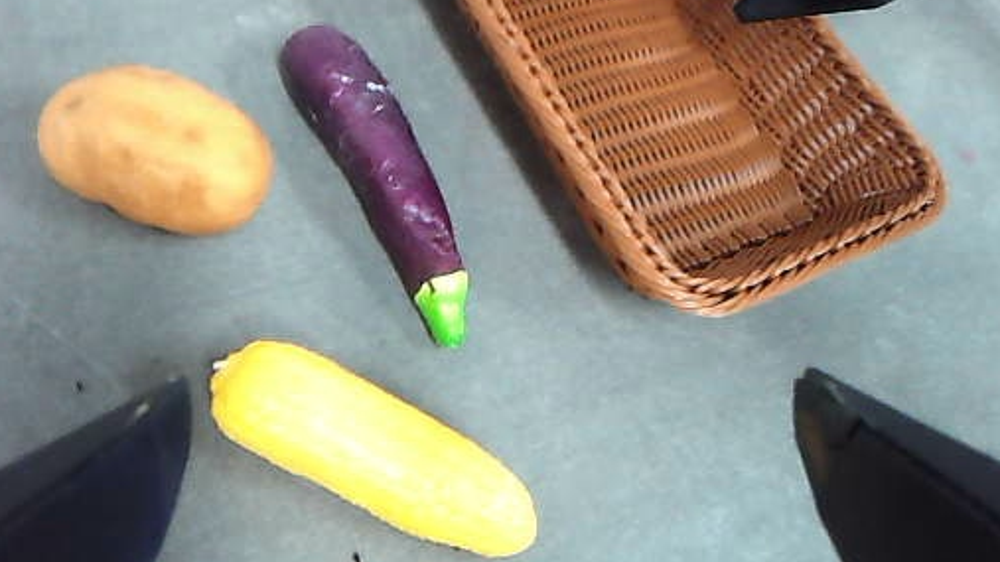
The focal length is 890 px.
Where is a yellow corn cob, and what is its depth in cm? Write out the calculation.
Pixel: (290, 407)
Endpoints: (218, 367), (536, 534)
Size in pixels = √((536 - 218)² + (534 - 367)²) = 359 px
True size ≈ 13.6 cm
Depth = focal length × true size / size in pixels = 890 × 13.6 / 359 = 33.7 cm
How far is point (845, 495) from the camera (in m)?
0.12
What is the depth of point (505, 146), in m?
0.47
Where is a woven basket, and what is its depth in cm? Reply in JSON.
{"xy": [732, 160], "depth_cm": 50.2}
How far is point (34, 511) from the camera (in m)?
0.09
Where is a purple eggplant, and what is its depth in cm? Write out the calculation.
Pixel: (334, 83)
Endpoints: (360, 199), (424, 161)
Size in pixels = √((424 - 360)² + (199 - 161)²) = 74 px
True size ≈ 3.5 cm
Depth = focal length × true size / size in pixels = 890 × 3.5 / 74 = 42.1 cm
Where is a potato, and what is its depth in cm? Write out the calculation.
Pixel: (137, 140)
Endpoints: (50, 98), (263, 196)
Size in pixels = √((263 - 50)² + (196 - 98)²) = 234 px
True size ≈ 9.2 cm
Depth = focal length × true size / size in pixels = 890 × 9.2 / 234 = 35.0 cm
